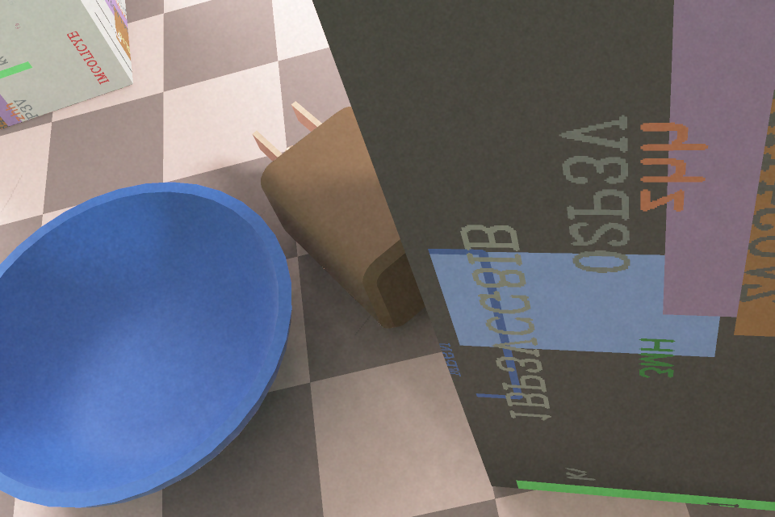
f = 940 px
From the look of it, the bowl at x=136, y=342 is 23.3 cm from the camera.
Looking through the camera, point x=665, y=125 is about 9.6 cm away.
Along the camera's viewing axis, point x=66, y=357 is 23.4 cm out.
In this image, the depth of point x=498, y=435 is roughly 17.3 cm.
The distance between the camera and point x=64, y=226 comes out to 23.4 cm.
The distance from the camera to point x=491, y=367 is 14.9 cm.
Point x=566, y=387 is at a depth of 15.1 cm.
